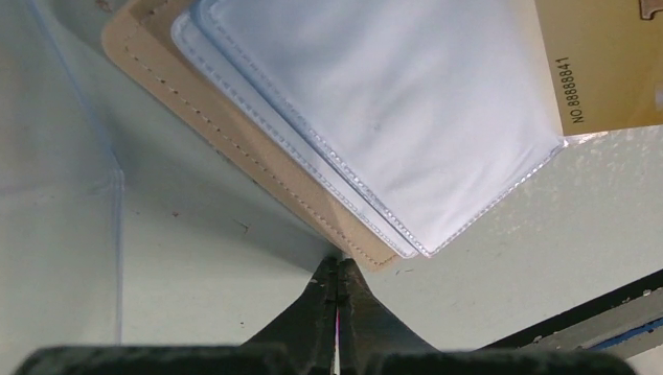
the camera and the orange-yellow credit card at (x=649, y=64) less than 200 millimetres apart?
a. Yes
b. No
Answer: a
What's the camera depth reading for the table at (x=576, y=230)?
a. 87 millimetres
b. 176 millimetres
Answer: b
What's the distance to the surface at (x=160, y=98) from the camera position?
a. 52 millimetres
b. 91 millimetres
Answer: b
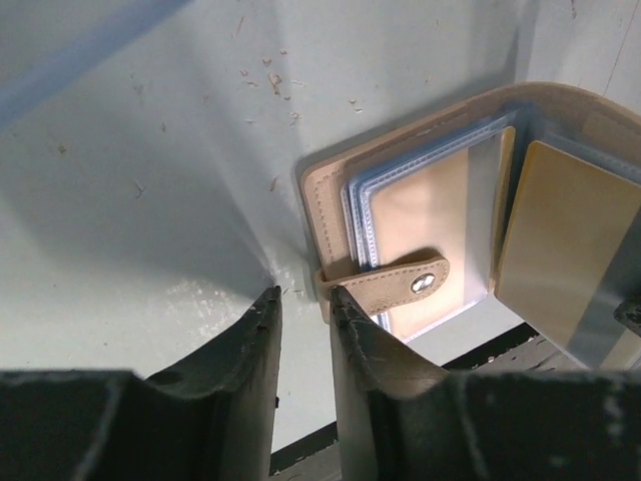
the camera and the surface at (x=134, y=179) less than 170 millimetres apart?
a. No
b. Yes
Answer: b
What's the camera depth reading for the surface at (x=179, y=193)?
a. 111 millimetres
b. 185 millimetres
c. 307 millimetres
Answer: a
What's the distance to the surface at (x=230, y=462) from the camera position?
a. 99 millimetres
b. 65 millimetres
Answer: b
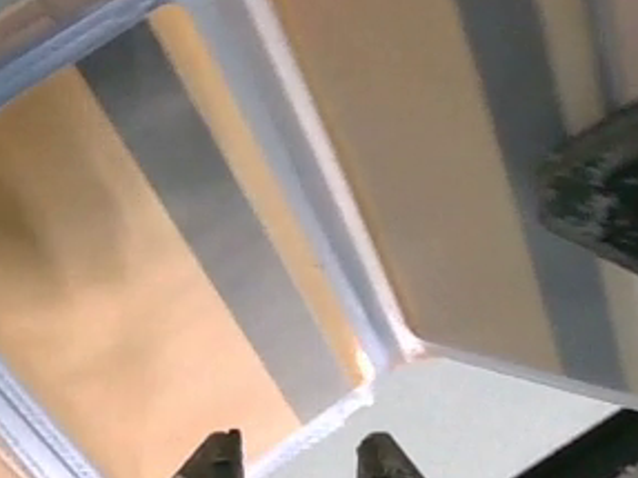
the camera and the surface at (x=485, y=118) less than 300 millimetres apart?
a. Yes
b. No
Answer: a
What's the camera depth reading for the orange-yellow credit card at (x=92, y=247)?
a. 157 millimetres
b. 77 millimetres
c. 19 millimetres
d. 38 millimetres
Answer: a
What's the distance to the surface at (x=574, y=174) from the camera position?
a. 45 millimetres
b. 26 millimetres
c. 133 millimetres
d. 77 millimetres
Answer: c
